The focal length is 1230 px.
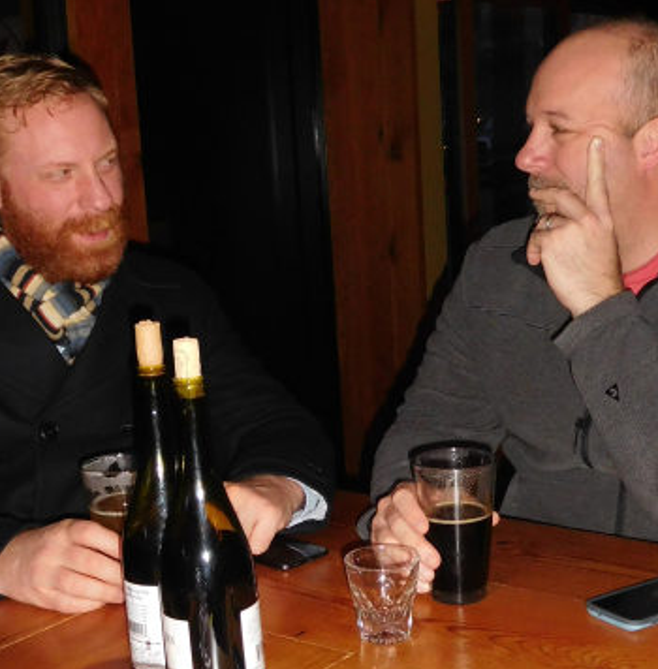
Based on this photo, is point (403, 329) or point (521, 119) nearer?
point (403, 329)

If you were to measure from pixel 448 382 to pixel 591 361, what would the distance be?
0.52m

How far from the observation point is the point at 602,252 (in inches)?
67.4

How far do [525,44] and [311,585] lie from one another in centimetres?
579

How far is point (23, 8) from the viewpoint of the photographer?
344cm

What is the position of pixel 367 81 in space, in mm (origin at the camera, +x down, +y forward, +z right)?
(-905, 4507, 140)

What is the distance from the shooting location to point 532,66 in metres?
6.86

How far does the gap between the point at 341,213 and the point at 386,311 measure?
0.40 m

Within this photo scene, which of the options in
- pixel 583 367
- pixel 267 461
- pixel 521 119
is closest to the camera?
pixel 583 367

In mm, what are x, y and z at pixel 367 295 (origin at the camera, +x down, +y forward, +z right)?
(-143, 4635, 146)

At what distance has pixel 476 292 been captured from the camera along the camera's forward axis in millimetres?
2122

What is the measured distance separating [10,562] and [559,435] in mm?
899

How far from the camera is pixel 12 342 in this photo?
2.12m

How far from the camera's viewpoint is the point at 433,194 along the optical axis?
4.68 metres

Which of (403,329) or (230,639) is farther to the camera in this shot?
(403,329)

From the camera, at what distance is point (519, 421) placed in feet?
6.73

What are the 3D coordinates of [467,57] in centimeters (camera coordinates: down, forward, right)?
(-139, 632, 70)

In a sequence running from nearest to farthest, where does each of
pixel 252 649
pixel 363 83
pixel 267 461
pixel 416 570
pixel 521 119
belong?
1. pixel 252 649
2. pixel 416 570
3. pixel 267 461
4. pixel 363 83
5. pixel 521 119

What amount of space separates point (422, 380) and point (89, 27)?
1.85 metres

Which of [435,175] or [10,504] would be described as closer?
[10,504]

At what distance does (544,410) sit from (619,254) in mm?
307

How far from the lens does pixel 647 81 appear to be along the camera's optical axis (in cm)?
194

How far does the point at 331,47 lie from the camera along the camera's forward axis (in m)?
4.51
